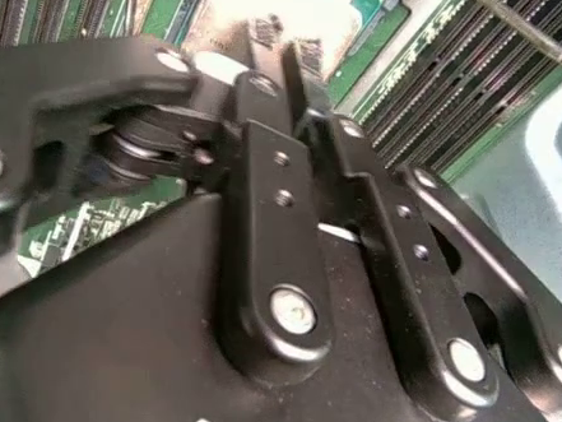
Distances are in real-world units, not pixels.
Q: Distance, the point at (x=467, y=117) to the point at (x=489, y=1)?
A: 6.1cm.
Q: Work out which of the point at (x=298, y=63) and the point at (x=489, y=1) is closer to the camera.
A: The point at (x=489, y=1).
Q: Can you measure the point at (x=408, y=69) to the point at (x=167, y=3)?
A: 7.4cm.
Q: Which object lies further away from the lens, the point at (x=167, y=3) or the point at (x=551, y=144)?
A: The point at (x=551, y=144).
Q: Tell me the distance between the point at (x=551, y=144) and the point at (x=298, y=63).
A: 8.7cm.
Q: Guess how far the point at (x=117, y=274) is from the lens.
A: 6.9cm.
